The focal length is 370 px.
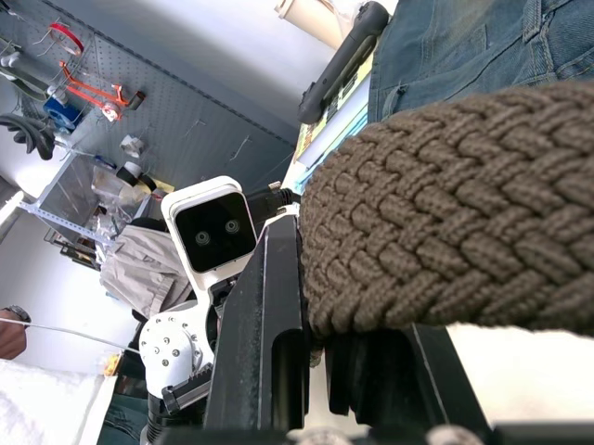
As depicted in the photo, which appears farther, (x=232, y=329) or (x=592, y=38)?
(x=592, y=38)

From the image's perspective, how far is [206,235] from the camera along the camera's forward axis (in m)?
0.201

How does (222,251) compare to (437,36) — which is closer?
(222,251)

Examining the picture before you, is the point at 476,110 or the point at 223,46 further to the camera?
the point at 223,46

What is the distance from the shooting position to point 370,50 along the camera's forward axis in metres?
0.583

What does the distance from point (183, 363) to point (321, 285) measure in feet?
0.804

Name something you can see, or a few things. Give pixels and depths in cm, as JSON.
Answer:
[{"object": "woven strap", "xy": [445, 233], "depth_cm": 5.5}]

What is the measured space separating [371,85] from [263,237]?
1.572 feet

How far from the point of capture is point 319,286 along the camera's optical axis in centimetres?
6.1

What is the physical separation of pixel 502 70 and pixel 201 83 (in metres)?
0.866

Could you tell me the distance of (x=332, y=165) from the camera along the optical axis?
7.0 centimetres

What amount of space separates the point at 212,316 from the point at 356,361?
0.161 metres

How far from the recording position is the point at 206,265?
8.03 inches

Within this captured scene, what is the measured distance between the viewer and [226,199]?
0.199 meters

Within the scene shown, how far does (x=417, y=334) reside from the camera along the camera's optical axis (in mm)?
62

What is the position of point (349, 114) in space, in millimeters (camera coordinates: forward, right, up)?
(597, 88, 169)

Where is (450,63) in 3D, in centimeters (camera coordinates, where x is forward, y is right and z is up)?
(38.8, 16.7, 16.6)

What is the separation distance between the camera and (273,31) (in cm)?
89.8
